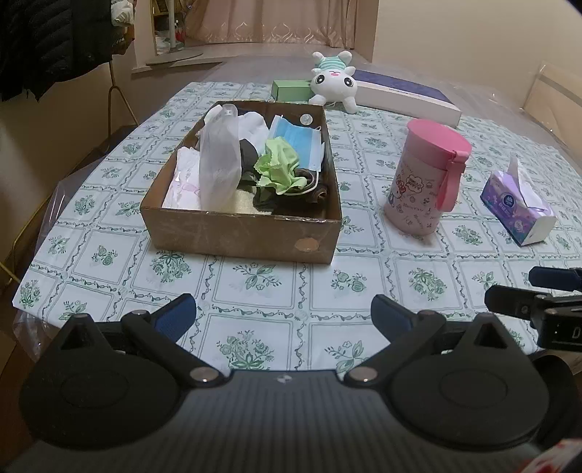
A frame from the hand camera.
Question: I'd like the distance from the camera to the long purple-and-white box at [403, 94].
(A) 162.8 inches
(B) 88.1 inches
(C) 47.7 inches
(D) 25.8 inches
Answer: (D)

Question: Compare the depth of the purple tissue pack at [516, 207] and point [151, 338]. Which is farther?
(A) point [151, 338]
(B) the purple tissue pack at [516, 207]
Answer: (B)

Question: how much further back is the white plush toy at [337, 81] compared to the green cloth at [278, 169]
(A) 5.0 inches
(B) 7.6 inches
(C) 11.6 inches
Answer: (C)

